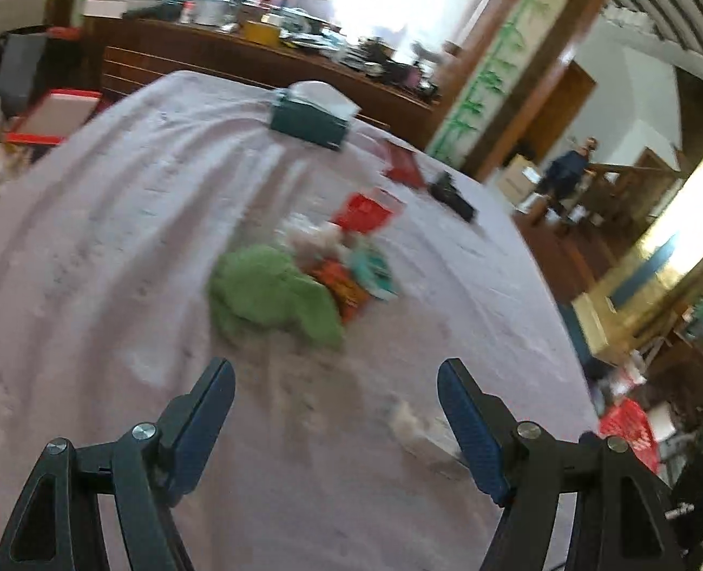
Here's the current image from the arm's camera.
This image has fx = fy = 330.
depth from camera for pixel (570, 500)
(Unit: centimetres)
29.6 cm or so.
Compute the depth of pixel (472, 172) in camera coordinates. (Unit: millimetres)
Roughly 1091 mm.
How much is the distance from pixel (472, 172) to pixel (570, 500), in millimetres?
Roughly 1061 mm.
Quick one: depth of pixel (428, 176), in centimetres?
It's about 69.9 cm away.
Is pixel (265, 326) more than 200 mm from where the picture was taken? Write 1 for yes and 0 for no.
1
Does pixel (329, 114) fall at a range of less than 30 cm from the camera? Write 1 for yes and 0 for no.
0
